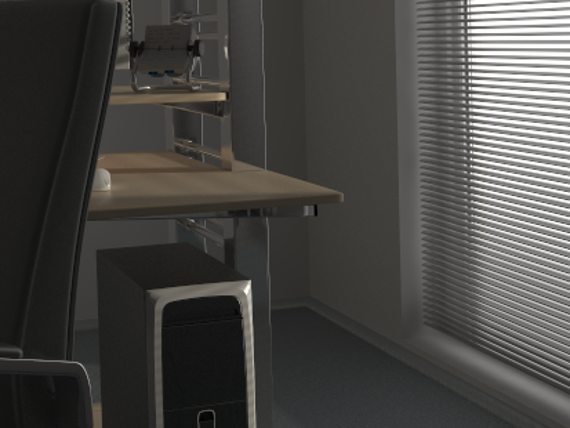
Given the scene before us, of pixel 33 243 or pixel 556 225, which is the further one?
pixel 556 225

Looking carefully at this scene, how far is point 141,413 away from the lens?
2262 millimetres

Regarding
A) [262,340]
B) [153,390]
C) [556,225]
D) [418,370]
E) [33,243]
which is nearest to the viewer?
[33,243]

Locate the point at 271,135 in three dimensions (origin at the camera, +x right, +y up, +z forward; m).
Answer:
(-0.05, 0.28, 4.44)

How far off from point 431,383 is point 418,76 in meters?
0.91

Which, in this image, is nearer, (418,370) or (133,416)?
(133,416)

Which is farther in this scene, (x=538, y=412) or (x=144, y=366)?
(x=538, y=412)

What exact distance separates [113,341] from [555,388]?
133 cm

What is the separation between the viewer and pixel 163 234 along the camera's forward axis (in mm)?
4353

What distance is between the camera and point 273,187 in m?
2.17

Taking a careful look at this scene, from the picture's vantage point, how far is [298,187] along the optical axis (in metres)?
2.16

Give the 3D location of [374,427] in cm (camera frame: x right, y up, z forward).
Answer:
(23, -54, 317)

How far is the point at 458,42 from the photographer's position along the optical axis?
3.43m

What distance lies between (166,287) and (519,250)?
131 centimetres

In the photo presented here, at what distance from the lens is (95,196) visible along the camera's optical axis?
2108 millimetres

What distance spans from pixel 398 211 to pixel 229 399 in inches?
64.4

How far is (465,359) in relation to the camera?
3.57m

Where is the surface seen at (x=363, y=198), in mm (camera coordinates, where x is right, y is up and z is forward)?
(258, 53, 4018)

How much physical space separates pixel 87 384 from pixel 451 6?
8.15 feet

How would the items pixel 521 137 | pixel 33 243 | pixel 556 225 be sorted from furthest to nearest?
1. pixel 521 137
2. pixel 556 225
3. pixel 33 243

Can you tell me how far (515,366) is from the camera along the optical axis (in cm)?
330

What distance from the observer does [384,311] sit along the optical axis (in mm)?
3934

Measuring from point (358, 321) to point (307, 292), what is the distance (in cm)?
45
